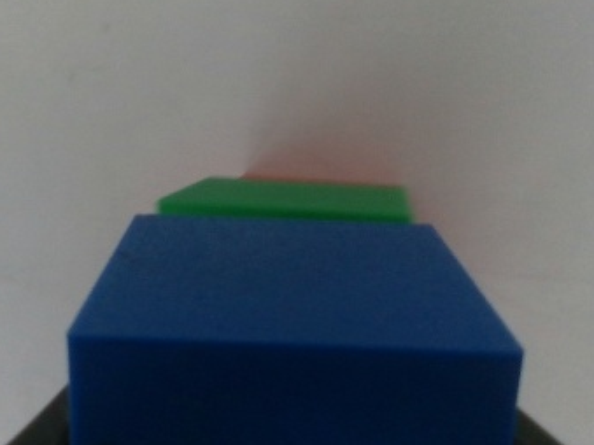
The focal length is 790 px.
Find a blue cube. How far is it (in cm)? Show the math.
Pixel: (297, 351)
Endpoints: (70, 382), (517, 382)
Apparent size = 517 - 70 = 447 px
Physical size ≈ 5.2 cm
Depth = focal length * physical size / apparent size = 790 * 5.2 / 447 = 9.2 cm
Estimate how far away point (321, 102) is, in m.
0.242
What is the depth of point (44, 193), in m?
0.261
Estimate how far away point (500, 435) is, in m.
0.097
